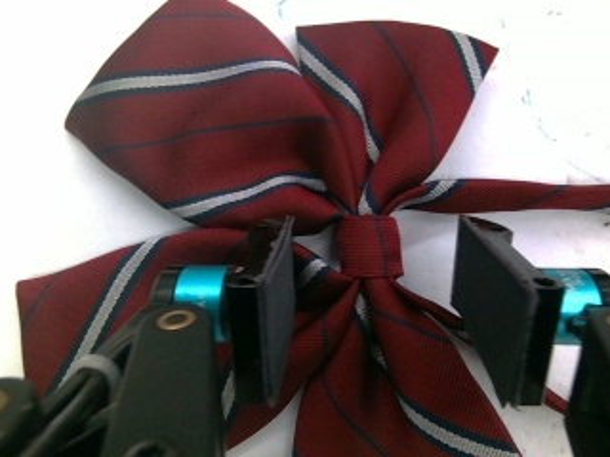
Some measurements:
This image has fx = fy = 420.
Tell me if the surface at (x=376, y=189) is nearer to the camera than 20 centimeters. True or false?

true

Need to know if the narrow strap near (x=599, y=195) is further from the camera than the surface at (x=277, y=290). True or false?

true

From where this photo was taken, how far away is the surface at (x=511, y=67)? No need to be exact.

Somewhere near 12 centimeters.

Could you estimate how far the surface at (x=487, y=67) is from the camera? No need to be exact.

About 11 centimeters from the camera.

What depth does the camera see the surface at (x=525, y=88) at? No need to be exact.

Looks like 12 centimeters.

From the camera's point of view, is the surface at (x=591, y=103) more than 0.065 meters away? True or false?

true

